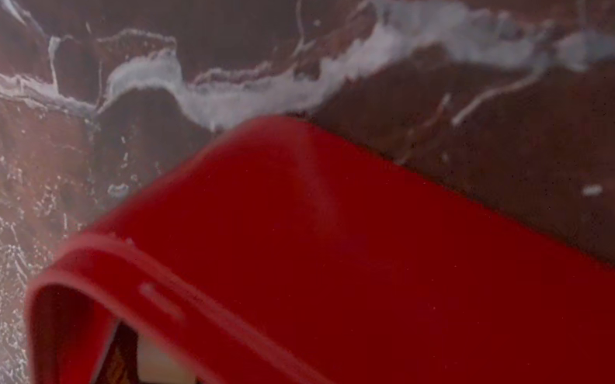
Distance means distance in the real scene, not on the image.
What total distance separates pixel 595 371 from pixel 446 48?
1.95 inches

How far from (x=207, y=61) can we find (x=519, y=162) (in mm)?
64

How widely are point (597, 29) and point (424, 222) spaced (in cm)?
3.5

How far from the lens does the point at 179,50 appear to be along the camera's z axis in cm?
12.1

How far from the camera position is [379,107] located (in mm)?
105

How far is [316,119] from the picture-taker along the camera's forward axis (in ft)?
0.368

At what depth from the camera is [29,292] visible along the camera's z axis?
0.249 ft

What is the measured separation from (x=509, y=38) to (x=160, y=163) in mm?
86

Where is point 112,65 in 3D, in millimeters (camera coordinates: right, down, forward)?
(-53, -32, 132)

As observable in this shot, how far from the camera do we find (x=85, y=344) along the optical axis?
0.101 m

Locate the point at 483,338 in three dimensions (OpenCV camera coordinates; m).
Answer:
(0.022, 0.018, 0.078)

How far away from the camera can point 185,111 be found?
0.127m

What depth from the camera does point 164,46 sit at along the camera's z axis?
0.400 feet

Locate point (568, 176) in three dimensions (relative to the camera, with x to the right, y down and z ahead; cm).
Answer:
(4.0, -0.2, 9.7)

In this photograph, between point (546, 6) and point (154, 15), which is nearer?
point (546, 6)

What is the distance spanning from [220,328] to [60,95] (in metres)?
0.111

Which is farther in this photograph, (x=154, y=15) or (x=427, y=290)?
(x=154, y=15)

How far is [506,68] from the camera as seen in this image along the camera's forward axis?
9.4cm

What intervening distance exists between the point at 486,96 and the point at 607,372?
4.2 cm

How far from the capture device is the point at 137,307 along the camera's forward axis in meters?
0.067
